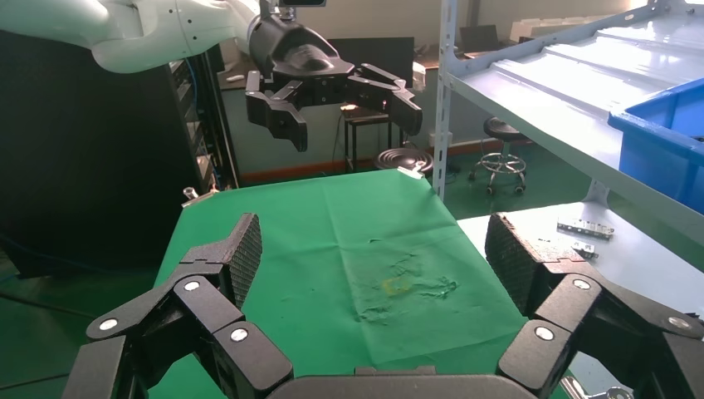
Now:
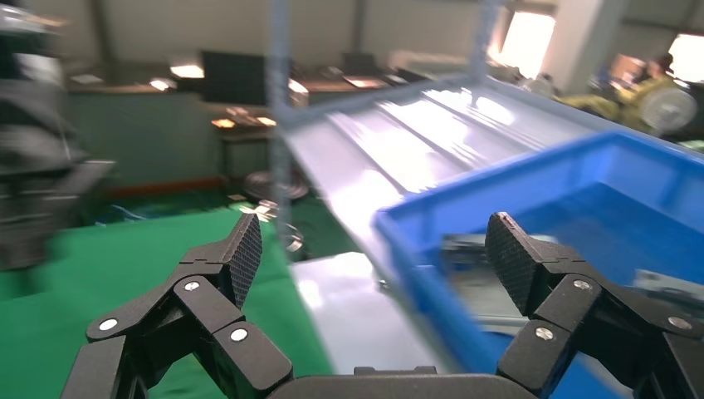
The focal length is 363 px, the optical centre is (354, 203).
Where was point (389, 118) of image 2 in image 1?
[565, 59]
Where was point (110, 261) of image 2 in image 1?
[299, 207]
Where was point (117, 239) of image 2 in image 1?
[299, 192]
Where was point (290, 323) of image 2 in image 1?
[465, 261]
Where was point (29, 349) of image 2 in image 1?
[259, 266]
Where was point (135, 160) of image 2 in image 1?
[272, 146]
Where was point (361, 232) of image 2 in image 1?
[577, 145]
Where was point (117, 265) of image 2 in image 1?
[305, 211]
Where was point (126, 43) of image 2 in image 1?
hidden
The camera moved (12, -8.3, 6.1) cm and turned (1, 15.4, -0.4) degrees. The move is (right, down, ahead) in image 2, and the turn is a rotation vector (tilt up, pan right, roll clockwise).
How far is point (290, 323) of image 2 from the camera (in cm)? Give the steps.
Match in image 1: (465, 261)
Lens distortion: small
Without the rotation = (465, 261) rotated by (-1, -15.4, 0.4) degrees = (364, 265)
Parallax in x = 364 − 290 = 74 px
Pixels from centre = 364 − 354 = 10 px
Depth = (focal length × move right − pixels from centre × move ahead) ÷ parallax = (363 × 12 − 10 × 6.1) ÷ 74 = (4356 − 61) ÷ 74 = 4295 ÷ 74 = 58.0 cm
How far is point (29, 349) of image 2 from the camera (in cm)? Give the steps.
Match in image 1: (259, 266)
Lens distortion: small
Without the rotation = (259, 266) rotated by (-1, -15.4, 0.4) degrees = (143, 279)
Parallax in x = 143 − 29 = 114 px
Pixels from centre = 143 − 354 = -211 px
Depth = (focal length × move right − pixels from centre × move ahead) ÷ parallax = (363 × 12 − (-211) × 6.1) ÷ 114 = (4356 − (-1287.1)) ÷ 114 = 5643.1 ÷ 114 = 49.5 cm
